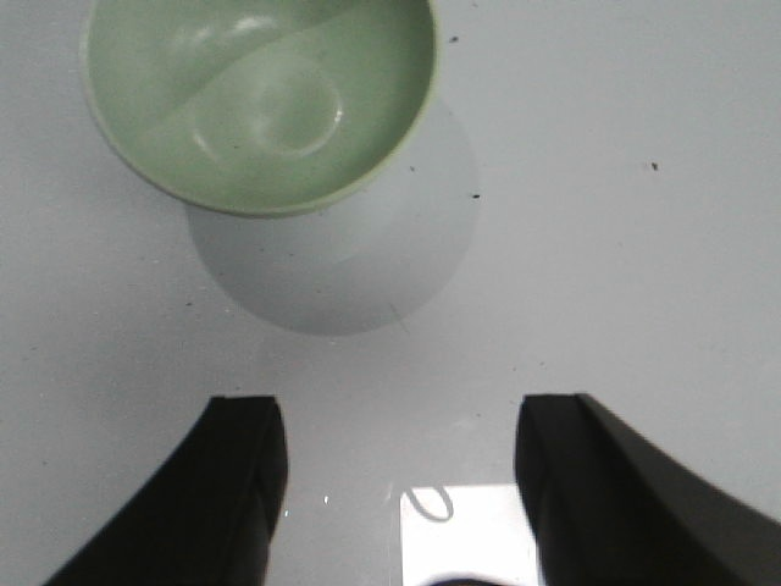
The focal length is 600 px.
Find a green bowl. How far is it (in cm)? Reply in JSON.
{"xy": [250, 106], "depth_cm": 29.1}
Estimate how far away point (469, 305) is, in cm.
27.8
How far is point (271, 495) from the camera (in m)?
0.100
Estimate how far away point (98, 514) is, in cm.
25.2
